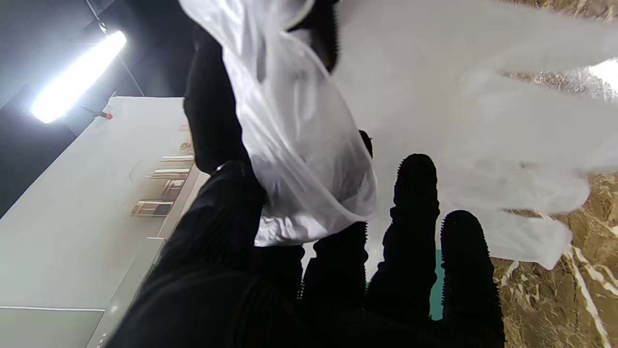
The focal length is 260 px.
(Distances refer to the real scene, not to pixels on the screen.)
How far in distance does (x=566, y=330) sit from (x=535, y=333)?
0.034 metres

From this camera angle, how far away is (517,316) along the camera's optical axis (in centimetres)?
23.7

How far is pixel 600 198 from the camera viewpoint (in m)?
0.164

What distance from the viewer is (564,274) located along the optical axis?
0.627 ft

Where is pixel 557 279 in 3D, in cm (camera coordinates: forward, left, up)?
(19.6, -18.5, -7.7)

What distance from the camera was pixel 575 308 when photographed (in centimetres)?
18.1

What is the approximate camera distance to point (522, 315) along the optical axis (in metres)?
0.230

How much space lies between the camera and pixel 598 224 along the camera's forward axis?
0.543 feet

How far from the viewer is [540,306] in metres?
0.212

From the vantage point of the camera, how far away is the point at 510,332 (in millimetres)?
247

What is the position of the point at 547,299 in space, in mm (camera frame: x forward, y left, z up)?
(204, -185, -95)

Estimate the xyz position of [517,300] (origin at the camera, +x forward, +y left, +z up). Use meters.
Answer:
(0.237, -0.186, -0.111)

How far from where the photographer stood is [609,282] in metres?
0.158
